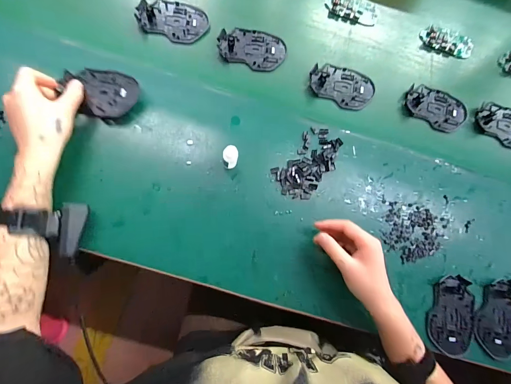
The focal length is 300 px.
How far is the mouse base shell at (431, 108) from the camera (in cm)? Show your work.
Edge pixels: (405, 91), (462, 124)
Real size ≈ 11.6 cm
Apparent size = √((462 - 405)² + (124 - 91)²) = 66 px
Depth = focal length × real size / apparent size = 300 × 11.6 / 66 = 52.7 cm
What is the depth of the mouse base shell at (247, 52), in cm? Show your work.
Edge pixels: (217, 43), (285, 57)
Real size ≈ 12.0 cm
Apparent size = √((285 - 217)² + (57 - 43)²) = 69 px
Depth = focal length × real size / apparent size = 300 × 12.0 / 69 = 52.2 cm
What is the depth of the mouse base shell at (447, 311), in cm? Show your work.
Edge pixels: (451, 275), (448, 356)
Real size ≈ 12.6 cm
Apparent size = √((451 - 448)² + (356 - 275)²) = 81 px
Depth = focal length × real size / apparent size = 300 × 12.6 / 81 = 46.7 cm
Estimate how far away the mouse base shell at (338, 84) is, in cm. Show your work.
Edge pixels: (310, 71), (370, 100)
Real size ≈ 11.7 cm
Apparent size = √((370 - 310)² + (100 - 71)²) = 67 px
Depth = focal length × real size / apparent size = 300 × 11.7 / 67 = 52.4 cm
